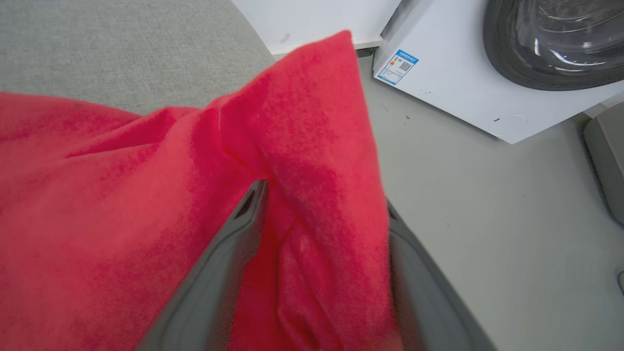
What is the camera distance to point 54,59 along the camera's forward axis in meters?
0.129

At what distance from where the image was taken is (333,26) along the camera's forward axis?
0.576 metres

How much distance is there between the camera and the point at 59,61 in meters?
0.129

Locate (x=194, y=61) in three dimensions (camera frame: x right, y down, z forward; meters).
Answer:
(-0.082, -0.079, 0.167)

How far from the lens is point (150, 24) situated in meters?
0.167

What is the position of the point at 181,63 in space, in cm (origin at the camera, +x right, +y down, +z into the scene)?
(-8.9, -7.5, 16.2)

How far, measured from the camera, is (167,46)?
0.538 ft

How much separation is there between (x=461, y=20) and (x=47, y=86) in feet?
2.055

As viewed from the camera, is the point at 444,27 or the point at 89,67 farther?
the point at 444,27

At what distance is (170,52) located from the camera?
162 millimetres

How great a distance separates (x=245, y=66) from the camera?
186mm

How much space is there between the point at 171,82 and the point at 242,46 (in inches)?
2.94

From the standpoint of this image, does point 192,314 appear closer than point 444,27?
Yes

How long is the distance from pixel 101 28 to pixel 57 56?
34mm

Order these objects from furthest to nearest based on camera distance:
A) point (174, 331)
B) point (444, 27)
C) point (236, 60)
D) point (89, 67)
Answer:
point (444, 27), point (236, 60), point (89, 67), point (174, 331)

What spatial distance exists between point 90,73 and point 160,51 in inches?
1.71

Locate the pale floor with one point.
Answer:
(487, 219)

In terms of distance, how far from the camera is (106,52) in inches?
5.62
